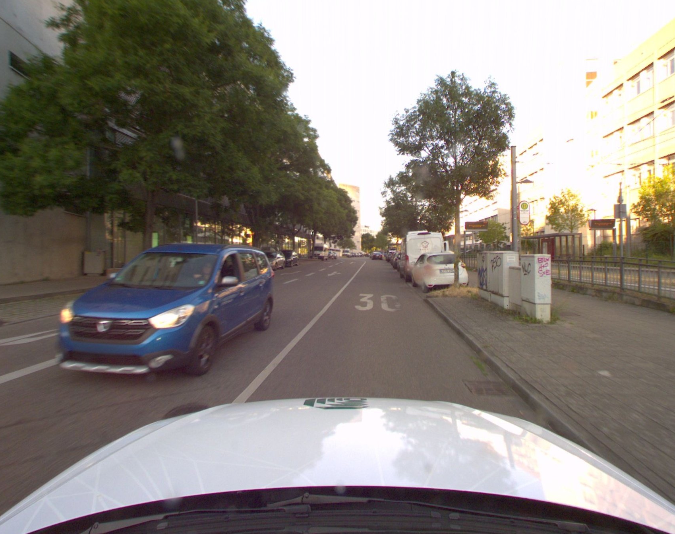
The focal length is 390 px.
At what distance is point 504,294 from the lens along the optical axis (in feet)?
31.7

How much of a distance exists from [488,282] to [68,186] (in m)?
11.3

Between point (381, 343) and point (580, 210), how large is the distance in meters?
38.8

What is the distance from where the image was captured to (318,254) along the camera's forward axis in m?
55.6

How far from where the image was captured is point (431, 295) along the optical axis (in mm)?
13280

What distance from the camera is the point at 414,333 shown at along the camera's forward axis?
7766 mm

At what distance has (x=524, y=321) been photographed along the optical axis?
814cm

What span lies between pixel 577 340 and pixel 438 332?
7.79 ft

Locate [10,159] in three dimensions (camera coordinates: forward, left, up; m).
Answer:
(10.07, 8.80, 2.85)

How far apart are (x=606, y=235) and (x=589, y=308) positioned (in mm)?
43502

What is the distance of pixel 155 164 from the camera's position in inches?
431

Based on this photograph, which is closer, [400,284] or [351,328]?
[351,328]

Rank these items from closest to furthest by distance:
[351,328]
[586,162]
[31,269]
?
[351,328] < [31,269] < [586,162]

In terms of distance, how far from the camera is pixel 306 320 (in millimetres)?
9079

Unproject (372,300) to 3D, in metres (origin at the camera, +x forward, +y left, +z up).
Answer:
(12.94, -1.14, -1.10)

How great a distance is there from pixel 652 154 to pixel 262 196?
1626 inches

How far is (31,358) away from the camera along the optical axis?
223 inches

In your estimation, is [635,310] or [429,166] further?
[429,166]

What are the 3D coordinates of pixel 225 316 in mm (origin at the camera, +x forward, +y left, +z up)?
(5540, 1615, -692)

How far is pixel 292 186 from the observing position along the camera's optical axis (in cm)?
2297

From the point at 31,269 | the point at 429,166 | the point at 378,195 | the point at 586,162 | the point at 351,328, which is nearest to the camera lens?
the point at 351,328

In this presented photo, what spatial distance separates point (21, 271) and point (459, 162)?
616 inches

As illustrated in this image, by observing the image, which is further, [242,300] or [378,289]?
[378,289]
